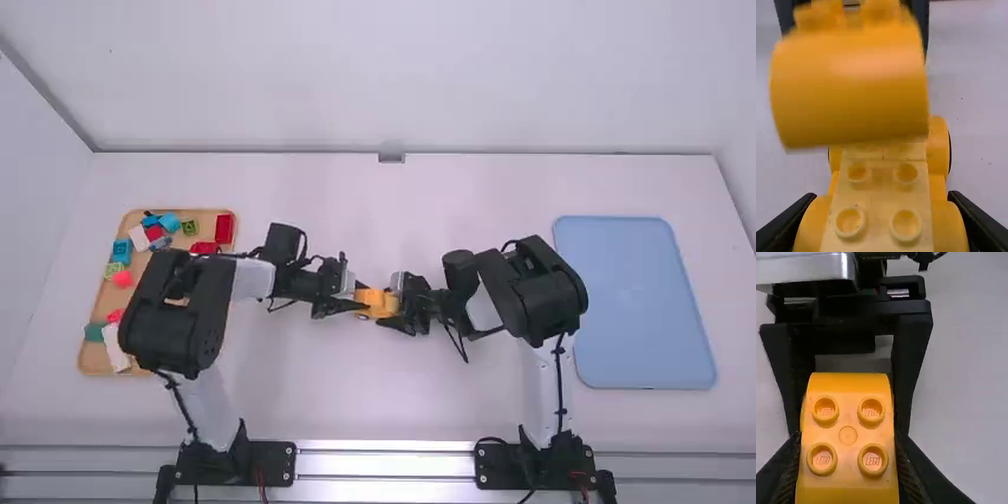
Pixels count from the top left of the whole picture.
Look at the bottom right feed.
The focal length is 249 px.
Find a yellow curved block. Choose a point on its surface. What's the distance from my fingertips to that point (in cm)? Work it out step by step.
Where the fingertips would meet: at (848, 443), depth ≈ 9.5 cm
Yellow curved block: at (848, 434), depth ≈ 8.4 cm
Forward = object depth - fingertip depth = 8.4 - 9.5 = -1.1 cm
Right of the fingertips ≈ 0.0 cm
Down from the fingertips ≈ -0.7 cm
Distance = √(forward² + right² + down²) = √((-1.1)² + 0.0² + (-0.7)²) = 1.3 cm
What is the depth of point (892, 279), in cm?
15.1
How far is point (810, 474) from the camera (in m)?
0.078
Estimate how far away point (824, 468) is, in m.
0.079
